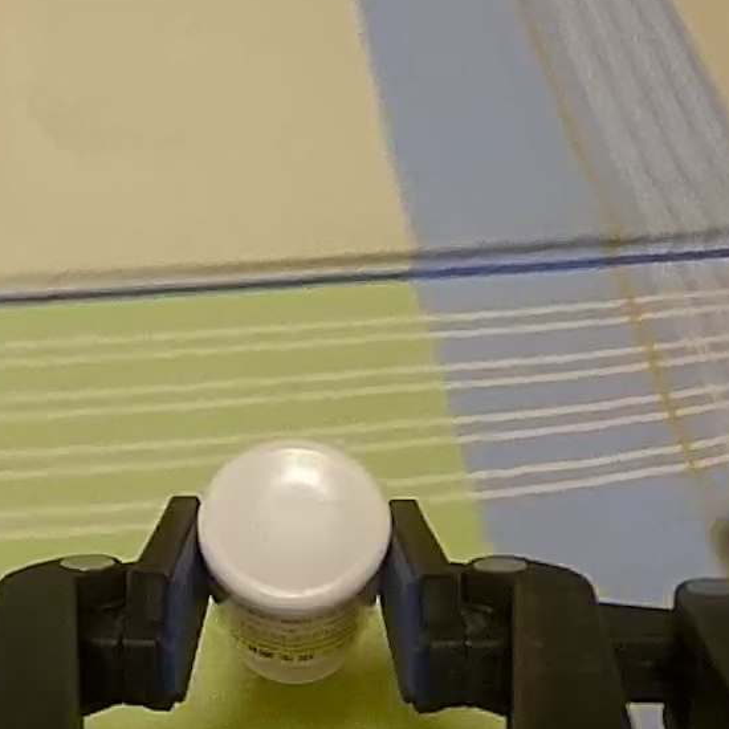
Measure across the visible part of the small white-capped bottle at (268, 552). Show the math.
Real span: about 2.5 cm
Edge pixels: (197, 528), (376, 588)
Span in pixels = sqrt((376 - 197)^2 + (588 - 528)^2) = 189 px
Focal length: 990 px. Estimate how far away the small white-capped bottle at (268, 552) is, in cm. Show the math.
Depth = focal length * real span / span in pixels = 990 * 2.5 / 189 = 13.1 cm
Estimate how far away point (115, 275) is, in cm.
29.0
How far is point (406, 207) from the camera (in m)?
0.318
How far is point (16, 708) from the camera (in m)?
0.073
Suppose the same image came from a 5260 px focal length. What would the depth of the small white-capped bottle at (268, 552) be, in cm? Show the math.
Depth = focal length * real span / span in pixels = 5260 * 2.5 / 189 = 69.6 cm
